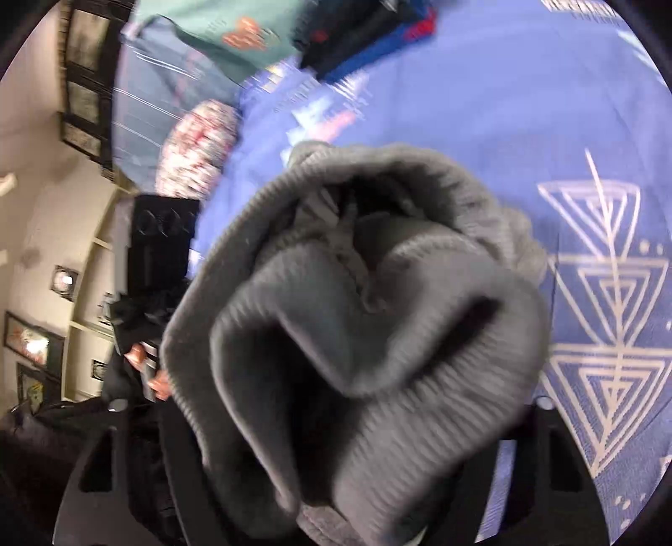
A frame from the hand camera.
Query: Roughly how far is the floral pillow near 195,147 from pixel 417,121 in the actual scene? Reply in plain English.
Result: roughly 28.4 in
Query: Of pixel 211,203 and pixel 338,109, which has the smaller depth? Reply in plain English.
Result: Looks like pixel 338,109.
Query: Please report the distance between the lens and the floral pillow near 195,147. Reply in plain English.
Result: 26.1 in, roughly.
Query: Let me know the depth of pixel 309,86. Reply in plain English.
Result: 17.0 in, roughly.
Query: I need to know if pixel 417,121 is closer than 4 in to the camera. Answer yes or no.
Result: No.
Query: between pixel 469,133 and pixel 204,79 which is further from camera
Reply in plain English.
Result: Pixel 204,79 is the farther one.
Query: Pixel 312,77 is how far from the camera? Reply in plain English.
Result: 17.7 in.
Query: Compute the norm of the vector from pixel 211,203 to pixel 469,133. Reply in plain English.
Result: Close to 27.2 in.
